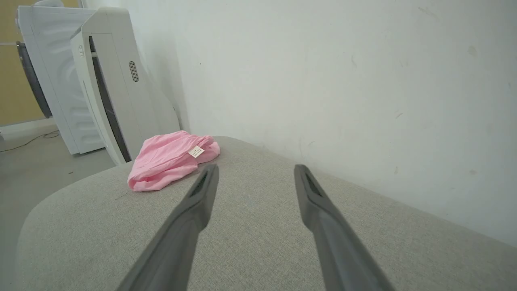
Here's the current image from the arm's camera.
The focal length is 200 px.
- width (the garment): 18.1 centimeters
